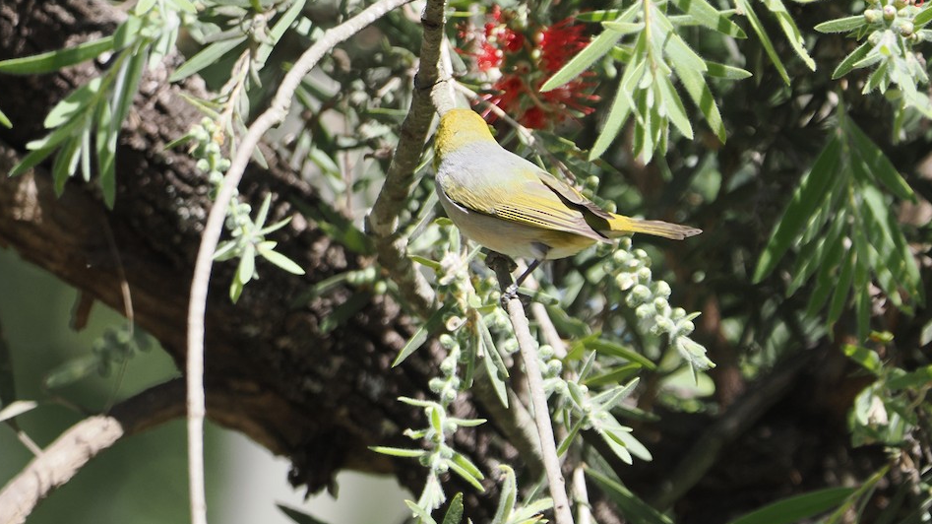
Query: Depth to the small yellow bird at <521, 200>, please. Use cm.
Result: 65.1 cm
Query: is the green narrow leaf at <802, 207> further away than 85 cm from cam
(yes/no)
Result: No
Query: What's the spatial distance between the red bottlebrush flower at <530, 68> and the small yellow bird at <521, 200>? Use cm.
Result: 6.8 cm
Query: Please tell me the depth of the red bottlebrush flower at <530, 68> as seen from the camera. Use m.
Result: 0.686 m
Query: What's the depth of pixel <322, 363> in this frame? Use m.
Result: 0.768 m
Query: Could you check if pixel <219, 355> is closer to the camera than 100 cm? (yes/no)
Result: Yes
